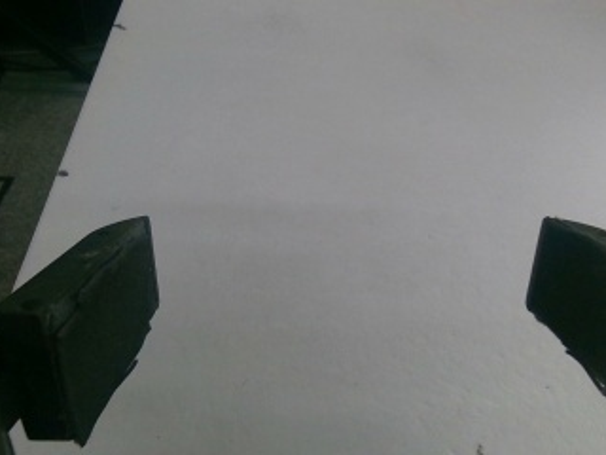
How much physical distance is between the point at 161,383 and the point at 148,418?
0.036 ft

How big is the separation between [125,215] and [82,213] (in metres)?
0.018

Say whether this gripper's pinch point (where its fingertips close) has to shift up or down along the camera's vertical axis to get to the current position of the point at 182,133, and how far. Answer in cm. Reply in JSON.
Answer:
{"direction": "up", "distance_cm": 4.9}

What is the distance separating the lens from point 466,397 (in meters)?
0.146

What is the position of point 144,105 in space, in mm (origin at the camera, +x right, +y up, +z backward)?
(-84, 65, -217)

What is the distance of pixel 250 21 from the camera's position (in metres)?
0.283

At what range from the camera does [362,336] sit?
0.155 m

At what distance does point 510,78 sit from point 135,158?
0.248 metres

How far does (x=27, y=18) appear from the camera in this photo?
113.9 cm

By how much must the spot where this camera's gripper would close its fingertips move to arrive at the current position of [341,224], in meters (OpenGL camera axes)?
(0.009, 0.003, -0.074)

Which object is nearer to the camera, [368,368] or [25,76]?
[368,368]

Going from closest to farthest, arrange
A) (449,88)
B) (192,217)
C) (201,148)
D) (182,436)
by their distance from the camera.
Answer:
(182,436), (192,217), (201,148), (449,88)

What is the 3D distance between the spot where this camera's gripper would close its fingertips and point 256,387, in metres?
0.063

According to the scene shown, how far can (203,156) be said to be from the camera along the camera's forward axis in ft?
0.655

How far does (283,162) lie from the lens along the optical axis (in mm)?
205

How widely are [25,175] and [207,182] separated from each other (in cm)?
113.8

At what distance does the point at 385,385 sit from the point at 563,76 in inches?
10.57

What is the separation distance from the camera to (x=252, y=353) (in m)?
0.145

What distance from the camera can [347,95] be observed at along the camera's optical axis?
0.245m

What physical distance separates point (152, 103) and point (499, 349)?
20.2 cm

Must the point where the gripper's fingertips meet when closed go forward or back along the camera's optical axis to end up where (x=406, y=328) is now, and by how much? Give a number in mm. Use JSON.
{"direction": "forward", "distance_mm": 47}

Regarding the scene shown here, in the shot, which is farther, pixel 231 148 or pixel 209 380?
pixel 231 148

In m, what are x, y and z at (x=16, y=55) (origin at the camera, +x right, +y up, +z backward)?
(-0.896, 0.535, -1.265)

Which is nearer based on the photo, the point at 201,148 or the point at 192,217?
the point at 192,217

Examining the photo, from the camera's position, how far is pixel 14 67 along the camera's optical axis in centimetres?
131.6

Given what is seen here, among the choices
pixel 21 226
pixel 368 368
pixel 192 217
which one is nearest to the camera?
pixel 368 368

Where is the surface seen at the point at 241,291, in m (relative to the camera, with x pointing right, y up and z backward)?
(-0.024, -0.025, -0.159)
